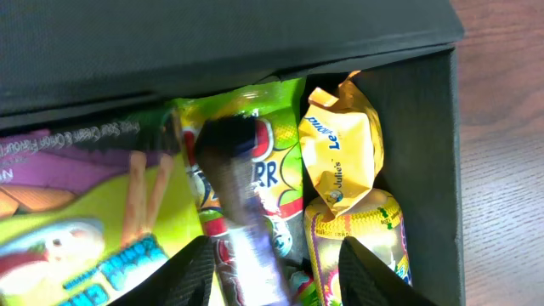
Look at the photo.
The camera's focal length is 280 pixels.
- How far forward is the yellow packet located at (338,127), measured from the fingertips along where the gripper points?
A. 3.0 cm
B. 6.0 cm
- B
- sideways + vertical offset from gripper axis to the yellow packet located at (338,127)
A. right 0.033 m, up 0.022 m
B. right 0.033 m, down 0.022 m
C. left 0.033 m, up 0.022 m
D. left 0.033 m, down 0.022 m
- A
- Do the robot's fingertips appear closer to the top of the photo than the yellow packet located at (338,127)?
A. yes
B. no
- B
